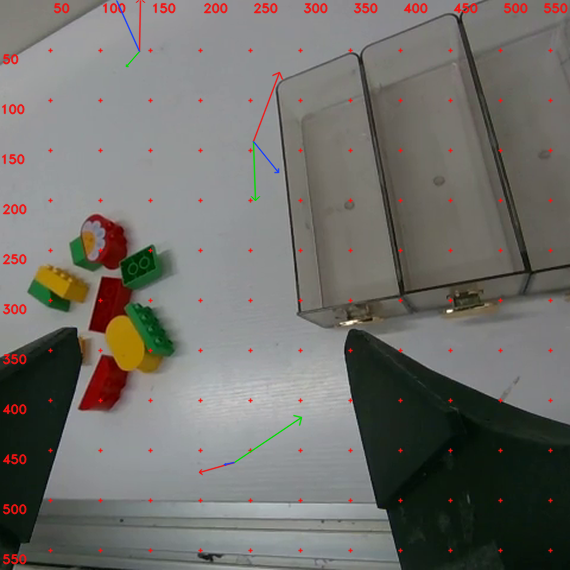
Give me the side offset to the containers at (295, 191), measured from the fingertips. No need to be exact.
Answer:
0.06 meters right.
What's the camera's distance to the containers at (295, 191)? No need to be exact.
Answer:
0.42 meters.
